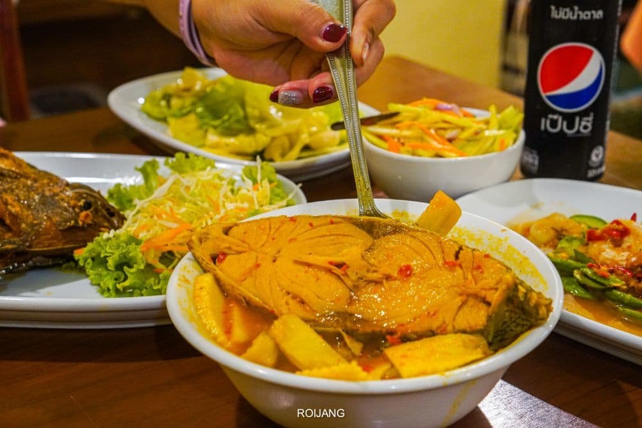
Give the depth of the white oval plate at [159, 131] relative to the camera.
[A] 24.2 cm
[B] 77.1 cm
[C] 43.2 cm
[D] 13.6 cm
B
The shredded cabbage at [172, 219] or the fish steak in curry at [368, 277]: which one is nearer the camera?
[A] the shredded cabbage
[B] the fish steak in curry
B
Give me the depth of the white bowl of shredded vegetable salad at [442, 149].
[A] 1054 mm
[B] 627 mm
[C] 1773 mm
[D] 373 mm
B
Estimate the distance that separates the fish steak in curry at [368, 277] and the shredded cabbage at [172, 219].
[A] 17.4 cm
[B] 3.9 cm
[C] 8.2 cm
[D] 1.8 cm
A
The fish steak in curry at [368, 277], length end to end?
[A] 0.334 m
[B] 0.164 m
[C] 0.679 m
B
